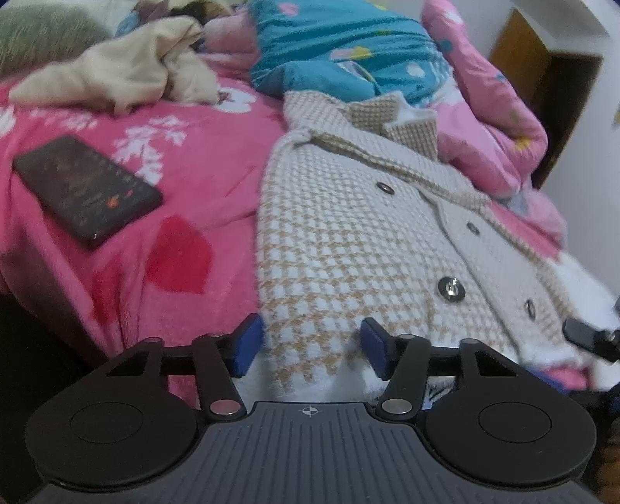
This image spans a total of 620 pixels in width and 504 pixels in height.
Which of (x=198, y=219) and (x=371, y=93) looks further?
(x=371, y=93)

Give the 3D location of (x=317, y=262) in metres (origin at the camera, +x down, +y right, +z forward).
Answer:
(0.004, 0.004, 0.191)

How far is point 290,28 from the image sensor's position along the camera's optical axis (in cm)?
59.4

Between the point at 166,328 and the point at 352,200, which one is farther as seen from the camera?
the point at 352,200

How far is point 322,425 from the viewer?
5.7cm

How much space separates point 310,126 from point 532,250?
43.5 centimetres

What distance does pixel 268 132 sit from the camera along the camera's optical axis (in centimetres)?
40.3

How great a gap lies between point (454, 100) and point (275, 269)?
0.808 meters

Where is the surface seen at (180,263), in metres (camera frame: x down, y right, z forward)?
(0.004, -0.078, 0.162)

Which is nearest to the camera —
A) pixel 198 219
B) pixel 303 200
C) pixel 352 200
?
pixel 198 219

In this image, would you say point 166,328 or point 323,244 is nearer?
point 166,328

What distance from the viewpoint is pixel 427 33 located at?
27.87 inches

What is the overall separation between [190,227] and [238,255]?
3.6cm

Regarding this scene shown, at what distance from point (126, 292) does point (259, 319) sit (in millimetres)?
79

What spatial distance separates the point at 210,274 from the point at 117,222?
69mm

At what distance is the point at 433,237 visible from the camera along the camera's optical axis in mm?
297

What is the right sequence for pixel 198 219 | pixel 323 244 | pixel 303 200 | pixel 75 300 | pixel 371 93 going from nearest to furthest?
1. pixel 75 300
2. pixel 198 219
3. pixel 323 244
4. pixel 303 200
5. pixel 371 93

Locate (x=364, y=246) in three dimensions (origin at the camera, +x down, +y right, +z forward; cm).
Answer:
(-0.8, 4.2, 22.3)

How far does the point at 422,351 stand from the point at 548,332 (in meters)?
0.287

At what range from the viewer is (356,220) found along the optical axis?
9.94 inches

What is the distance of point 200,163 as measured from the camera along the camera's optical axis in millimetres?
241

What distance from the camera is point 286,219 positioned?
0.209 m

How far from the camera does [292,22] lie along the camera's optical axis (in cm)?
58.9
